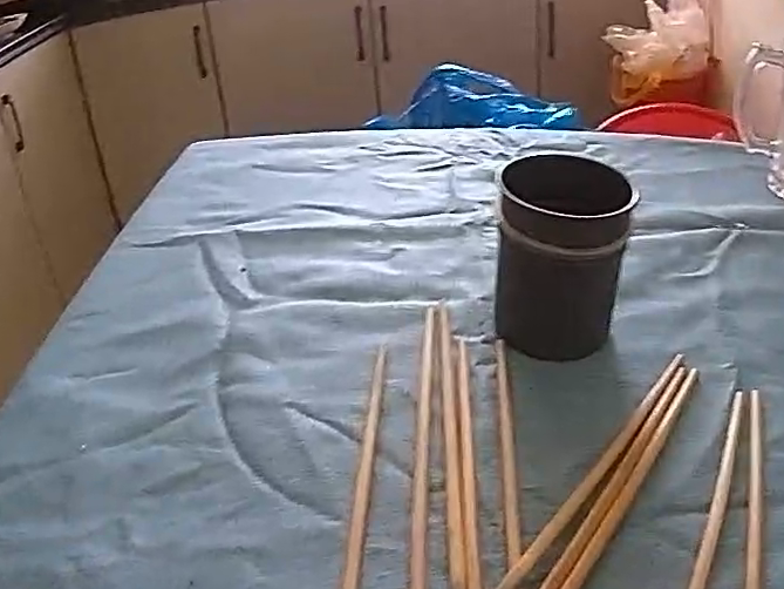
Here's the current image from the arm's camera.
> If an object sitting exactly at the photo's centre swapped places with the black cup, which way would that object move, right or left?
Right
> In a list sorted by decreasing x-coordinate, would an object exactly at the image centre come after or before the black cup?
After
